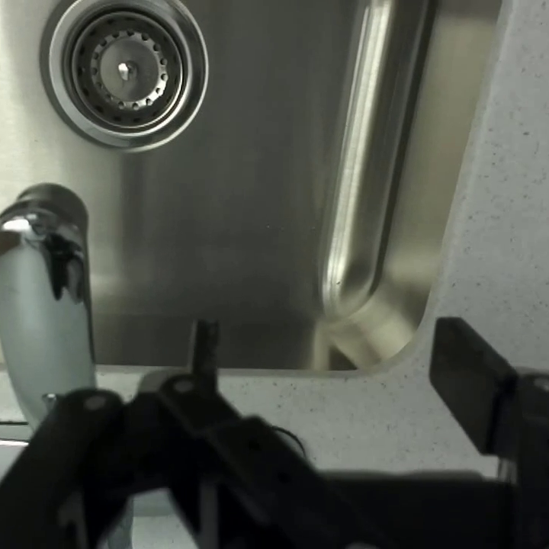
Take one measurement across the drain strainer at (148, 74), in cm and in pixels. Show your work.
Real size ≈ 11.7 cm
Edges: (46, 74), (205, 74)
Size in pixels = 205 − 46 = 159 px
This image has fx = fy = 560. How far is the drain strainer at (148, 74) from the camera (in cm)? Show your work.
Distance from the camera = focal length × real size / size in pixels = 560 × 11.7 / 159 = 41.2 cm
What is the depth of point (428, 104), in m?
0.38
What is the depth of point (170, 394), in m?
0.12
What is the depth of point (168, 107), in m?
0.43
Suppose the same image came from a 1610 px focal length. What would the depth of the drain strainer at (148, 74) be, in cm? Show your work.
Distance from the camera = focal length × real size / size in pixels = 1610 × 11.7 / 159 = 118.5 cm
